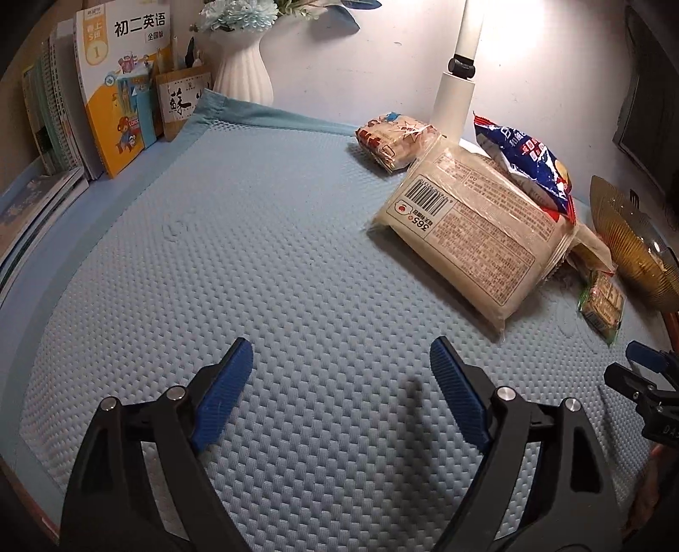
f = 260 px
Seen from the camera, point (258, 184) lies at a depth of 22.2 centimetres.
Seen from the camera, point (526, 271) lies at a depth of 13.3 centimetres.
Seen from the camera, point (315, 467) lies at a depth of 9.1 centimetres.
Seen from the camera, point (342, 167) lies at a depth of 25.3 centimetres.
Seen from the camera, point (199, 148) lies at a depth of 26.6 centimetres.
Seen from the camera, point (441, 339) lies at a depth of 10.7 centimetres.
